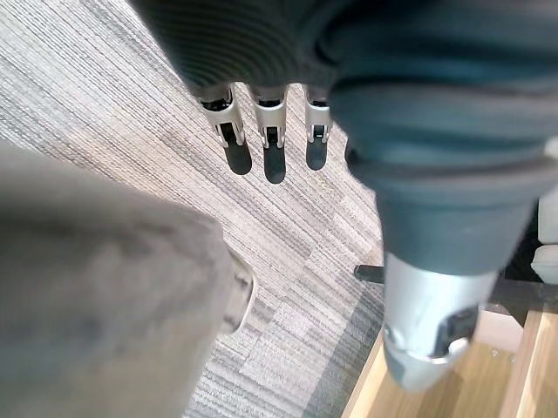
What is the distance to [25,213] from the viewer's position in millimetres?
100

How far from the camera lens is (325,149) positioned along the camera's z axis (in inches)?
6.54

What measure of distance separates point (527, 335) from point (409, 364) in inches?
11.68

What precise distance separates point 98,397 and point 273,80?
116 millimetres

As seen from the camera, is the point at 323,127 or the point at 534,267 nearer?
the point at 323,127

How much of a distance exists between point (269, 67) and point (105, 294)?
3.81 inches

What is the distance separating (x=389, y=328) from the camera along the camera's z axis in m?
0.07

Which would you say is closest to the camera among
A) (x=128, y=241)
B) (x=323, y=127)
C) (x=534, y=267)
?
(x=128, y=241)

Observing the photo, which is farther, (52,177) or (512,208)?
(52,177)

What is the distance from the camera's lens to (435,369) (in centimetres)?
6.4

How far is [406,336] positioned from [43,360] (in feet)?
0.34

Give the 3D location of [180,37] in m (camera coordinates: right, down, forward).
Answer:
(-0.025, -0.043, 0.063)

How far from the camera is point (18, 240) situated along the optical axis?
0.09 meters

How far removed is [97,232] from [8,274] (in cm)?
3.4

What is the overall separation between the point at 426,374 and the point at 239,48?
0.09 m

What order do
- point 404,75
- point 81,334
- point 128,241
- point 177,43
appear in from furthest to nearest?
point 128,241, point 81,334, point 177,43, point 404,75

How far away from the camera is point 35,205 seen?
107mm

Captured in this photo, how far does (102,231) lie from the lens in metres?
0.11

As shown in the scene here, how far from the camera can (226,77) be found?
0.251ft

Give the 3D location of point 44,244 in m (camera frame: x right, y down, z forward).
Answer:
(-0.088, 0.010, 0.095)

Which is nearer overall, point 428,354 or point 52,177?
point 428,354

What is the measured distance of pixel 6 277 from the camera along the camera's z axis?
79 mm

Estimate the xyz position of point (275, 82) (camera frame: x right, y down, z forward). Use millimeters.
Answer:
(-3, -37, 73)
